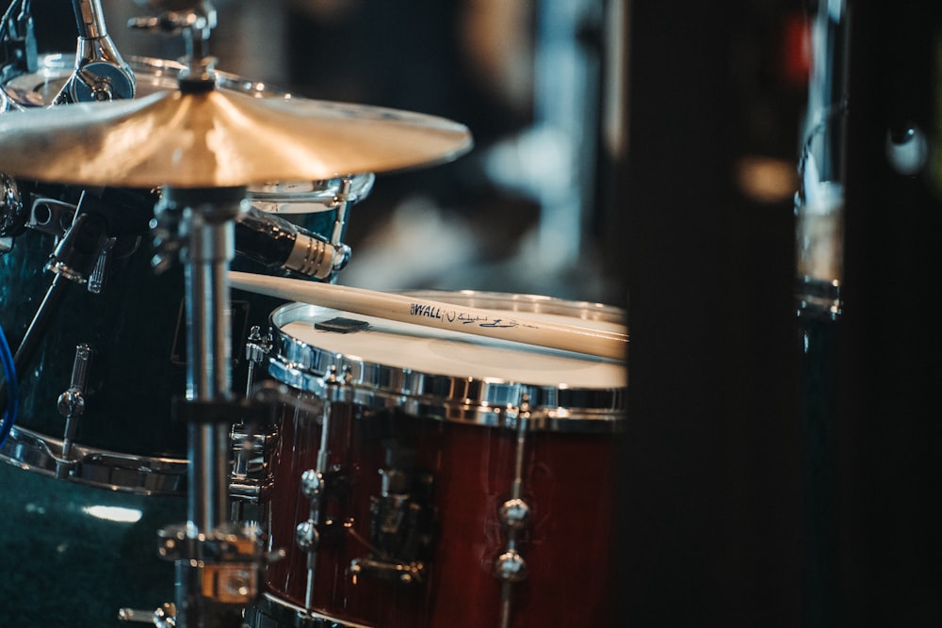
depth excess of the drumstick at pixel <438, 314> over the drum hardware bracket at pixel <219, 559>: 0.18m
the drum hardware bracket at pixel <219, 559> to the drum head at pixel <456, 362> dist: 0.21m
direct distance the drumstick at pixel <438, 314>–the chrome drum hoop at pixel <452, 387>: 0.11m
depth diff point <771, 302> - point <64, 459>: -0.49m
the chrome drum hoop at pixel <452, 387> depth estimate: 0.84m
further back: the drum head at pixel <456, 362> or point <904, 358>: the drum head at pixel <456, 362>
